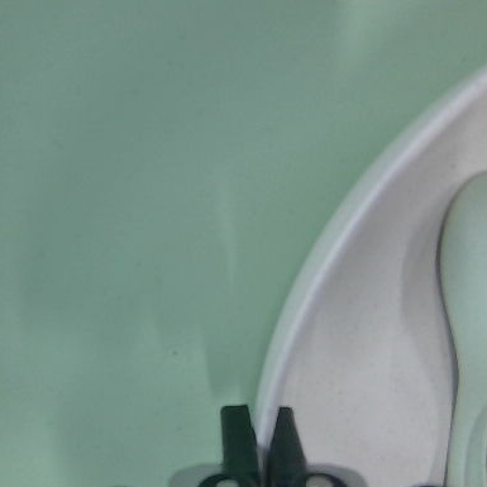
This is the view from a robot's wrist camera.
[INFO] fingertips → the plate @ (361, 357): 45 mm
